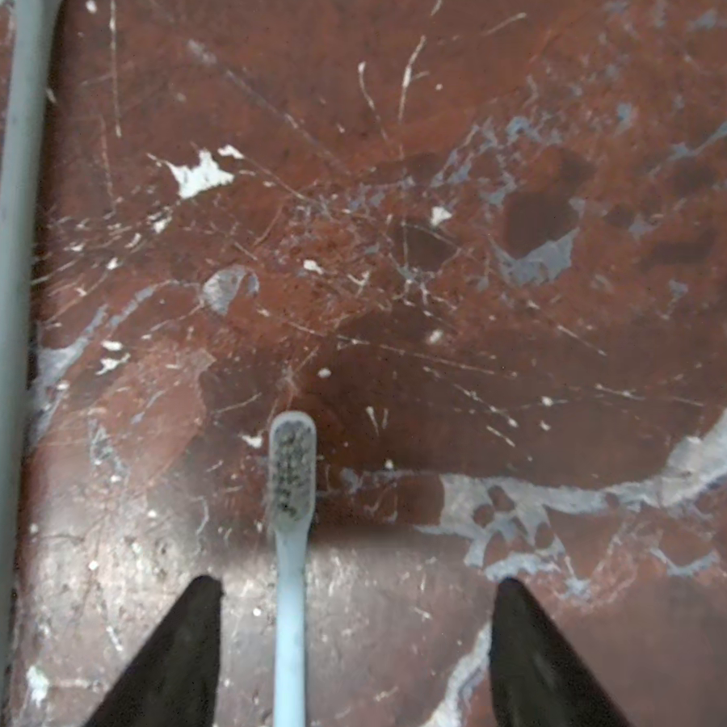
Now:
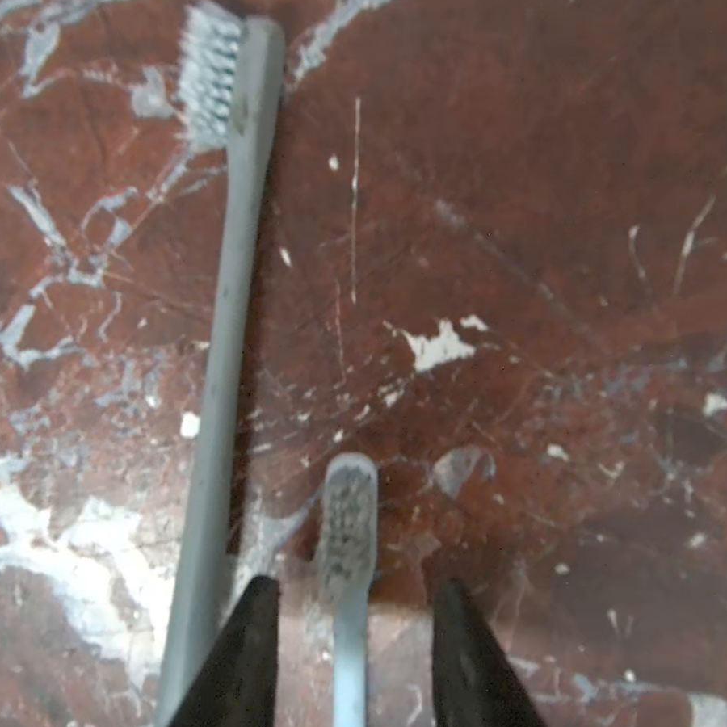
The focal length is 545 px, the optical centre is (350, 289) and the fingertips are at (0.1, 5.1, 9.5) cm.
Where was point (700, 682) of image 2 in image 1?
[447, 463]
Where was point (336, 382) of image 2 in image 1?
[107, 213]
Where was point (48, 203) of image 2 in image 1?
out of view
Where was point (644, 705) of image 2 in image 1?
[402, 489]
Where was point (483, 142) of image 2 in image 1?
out of view
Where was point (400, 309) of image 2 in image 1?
[162, 142]
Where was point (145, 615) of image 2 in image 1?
out of view
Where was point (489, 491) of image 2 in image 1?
[254, 306]
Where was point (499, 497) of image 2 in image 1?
[264, 311]
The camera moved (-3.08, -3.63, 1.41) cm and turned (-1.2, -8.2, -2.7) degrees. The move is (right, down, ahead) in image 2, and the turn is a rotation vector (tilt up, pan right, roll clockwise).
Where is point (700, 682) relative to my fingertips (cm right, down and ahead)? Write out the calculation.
Same point in image 1: (447, 463)
Lens distortion: small
Without the rotation = (447, 463) rotated by (1.2, 8.2, 2.7) degrees = (521, 463)
Shift in y = 463 - 682 = -219 px
Pixels from centre = 463 - 289 = 174 px
Depth = (focal length * move down - pixels from centre * move ahead) / shift = (545 * (-3.63) - 174 * 1.41) / (-219) = (-1978.35 - 245.34) / (-219) = -2223.69 / (-219) = 10.2 cm
Right of the camera: about 6.6 cm
Down from the camera: about 6.9 cm
Offset = (right, down, depth) - fingertips = (6.6, 6.9, 10.2) - (0.1, 5.1, 9.5) = (6.5, 1.8, 0.7) cm
Between the fingers? no
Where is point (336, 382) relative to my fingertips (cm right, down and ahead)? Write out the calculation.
Same point in image 1: (107, 213)
Lens distortion: small
Without the rotation = (107, 213) rotated by (1.2, 8.2, 2.7) degrees = (199, 196)
Shift in y = 196 - 382 = -186 px
Pixels from centre = 196 - 289 = -93 px
Depth = (focal length * move down - pixels from centre * move ahead) / shift = (545 * (-3.63) - (-93) * 1.41) / (-186) = (-1978.35 - (-131.13)) / (-186) = -1847.22 / (-186) = 9.9 cm
Right of the camera = (x - centre x) * depth / focal length = (336 - 350) * 9.9 / 545 = -0.3 cm
Down from the camera = (y - centre y) * depth / focal length = (382 - 289) * 9.9 / 545 = 1.7 cm
Offset = (right, down, depth) - fingertips = (-0.3, 1.7, 9.9) - (0.1, 5.1, 9.5) = (-0.4, -3.4, 0.4) cm
Between the fingers? no
